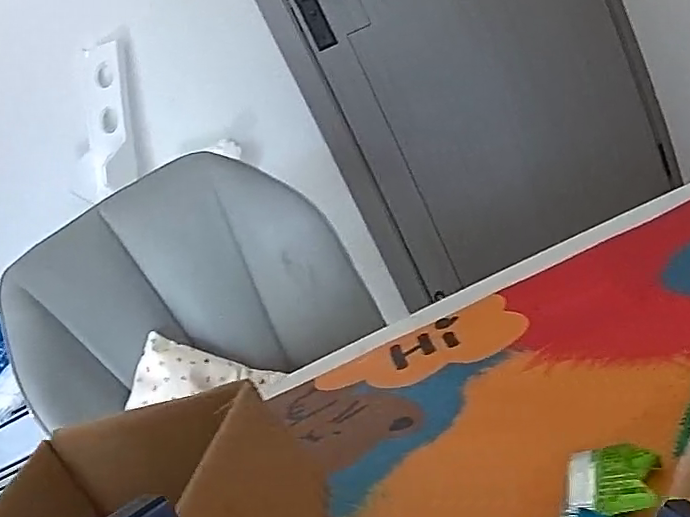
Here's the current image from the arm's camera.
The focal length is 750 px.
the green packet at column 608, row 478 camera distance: 29.2cm.
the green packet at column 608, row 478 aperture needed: 3.3cm.
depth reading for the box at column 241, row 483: 30.6cm.
